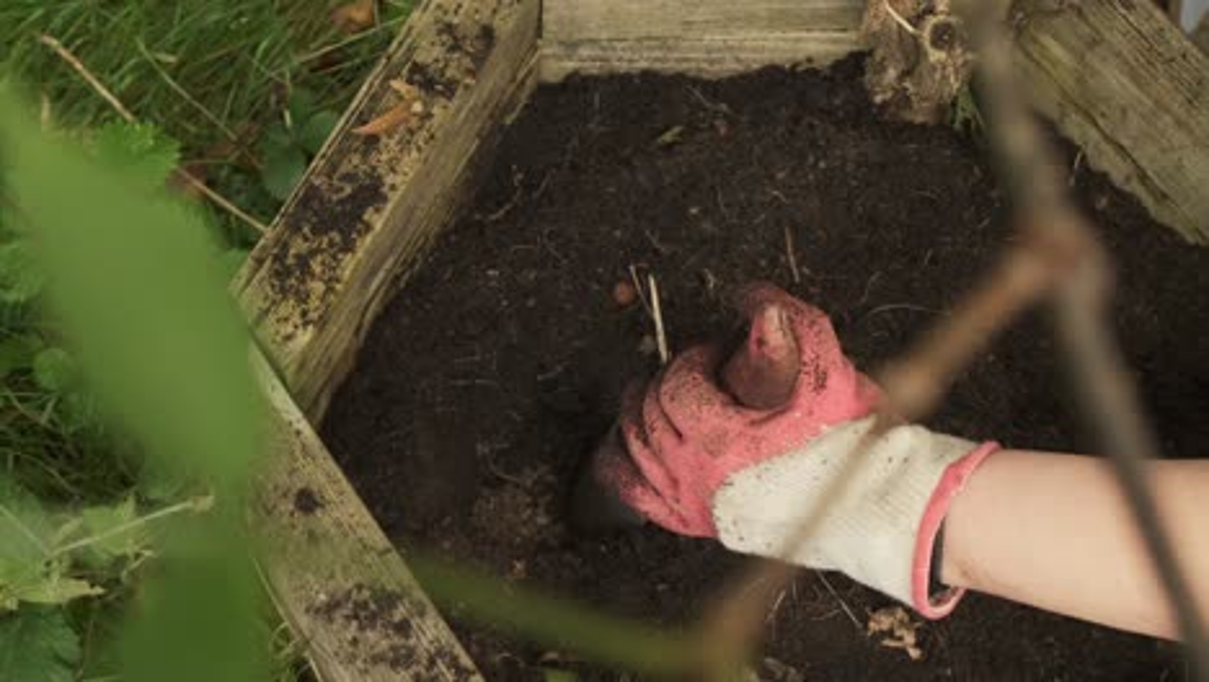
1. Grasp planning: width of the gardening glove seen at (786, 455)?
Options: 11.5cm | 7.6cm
11.5cm
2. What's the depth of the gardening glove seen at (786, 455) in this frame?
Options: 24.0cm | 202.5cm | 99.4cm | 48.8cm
99.4cm
